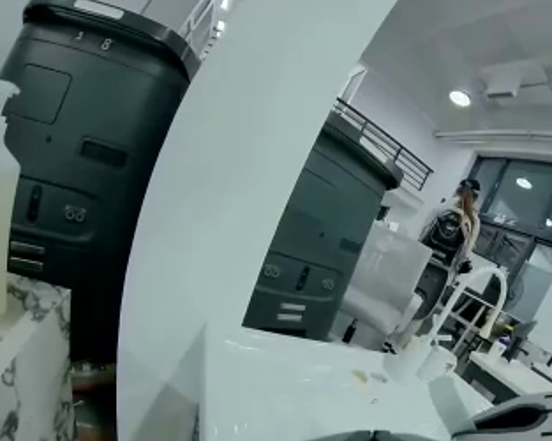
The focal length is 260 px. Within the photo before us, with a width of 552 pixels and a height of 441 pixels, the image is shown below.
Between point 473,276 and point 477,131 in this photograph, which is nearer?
point 473,276

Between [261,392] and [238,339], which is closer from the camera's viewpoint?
[261,392]

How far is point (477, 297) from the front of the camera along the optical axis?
2.17 m

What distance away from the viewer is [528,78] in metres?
3.47

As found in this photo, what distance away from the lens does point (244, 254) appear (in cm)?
47.1

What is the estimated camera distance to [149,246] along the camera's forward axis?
436 mm

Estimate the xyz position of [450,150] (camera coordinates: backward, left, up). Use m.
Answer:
(-6.442, -4.547, 2.211)

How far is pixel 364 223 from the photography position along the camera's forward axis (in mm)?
931

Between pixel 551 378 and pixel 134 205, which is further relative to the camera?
pixel 551 378

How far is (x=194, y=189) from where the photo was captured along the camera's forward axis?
43.9 centimetres

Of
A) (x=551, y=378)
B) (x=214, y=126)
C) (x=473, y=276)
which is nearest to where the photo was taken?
(x=214, y=126)

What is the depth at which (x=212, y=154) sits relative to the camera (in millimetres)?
435

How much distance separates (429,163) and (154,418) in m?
7.94

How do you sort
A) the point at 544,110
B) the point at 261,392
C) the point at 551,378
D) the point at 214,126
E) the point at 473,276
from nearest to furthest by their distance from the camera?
the point at 261,392
the point at 214,126
the point at 473,276
the point at 551,378
the point at 544,110

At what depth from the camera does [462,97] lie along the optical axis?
510.2 centimetres

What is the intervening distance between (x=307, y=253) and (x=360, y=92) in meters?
6.38

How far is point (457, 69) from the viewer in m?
4.61

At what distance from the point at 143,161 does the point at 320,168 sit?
0.47 metres

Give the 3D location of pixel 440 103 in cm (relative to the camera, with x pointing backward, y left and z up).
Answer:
(-583.2, -373.1, 317.0)

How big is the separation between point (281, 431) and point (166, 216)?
1.165 ft

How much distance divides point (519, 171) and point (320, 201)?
6728 millimetres

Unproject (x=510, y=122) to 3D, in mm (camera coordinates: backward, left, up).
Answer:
(-4505, -4798, 2594)

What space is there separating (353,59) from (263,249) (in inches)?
14.49
